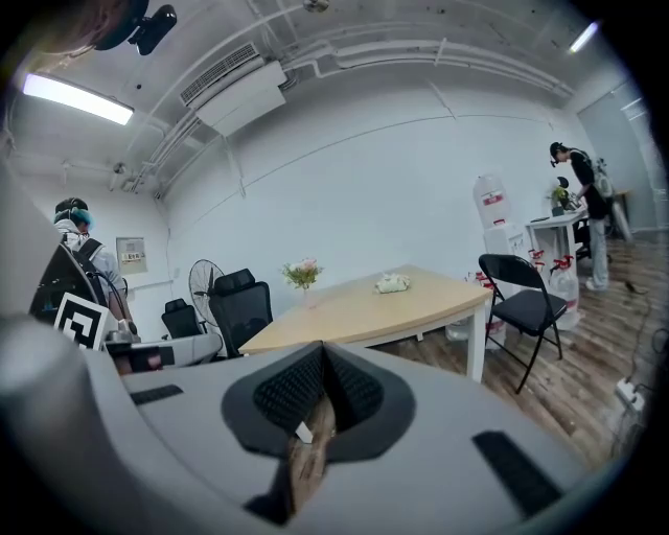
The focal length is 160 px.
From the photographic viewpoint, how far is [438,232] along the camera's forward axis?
4.096 ft

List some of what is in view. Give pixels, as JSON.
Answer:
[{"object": "person", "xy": [593, 201]}]

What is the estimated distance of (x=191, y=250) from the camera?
76.08 inches

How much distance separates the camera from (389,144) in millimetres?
1264

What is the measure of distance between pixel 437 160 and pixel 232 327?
7.790 feet

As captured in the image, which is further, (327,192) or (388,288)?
(327,192)

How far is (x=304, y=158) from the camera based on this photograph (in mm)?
1459

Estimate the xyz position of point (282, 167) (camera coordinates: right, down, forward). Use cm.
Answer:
(-49.5, -108.5, 152.0)

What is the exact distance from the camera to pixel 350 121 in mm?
1319

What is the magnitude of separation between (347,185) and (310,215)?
1.506ft

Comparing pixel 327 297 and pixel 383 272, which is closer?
pixel 327 297

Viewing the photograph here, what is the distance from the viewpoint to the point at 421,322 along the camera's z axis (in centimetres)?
43.3

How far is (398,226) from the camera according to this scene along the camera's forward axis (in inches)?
52.32

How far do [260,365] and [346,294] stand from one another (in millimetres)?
973

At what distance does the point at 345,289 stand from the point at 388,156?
132.7 cm

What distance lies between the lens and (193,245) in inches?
75.29

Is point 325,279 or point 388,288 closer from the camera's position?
point 388,288

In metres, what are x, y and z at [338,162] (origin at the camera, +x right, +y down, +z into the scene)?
(0.099, -1.037, 1.392)
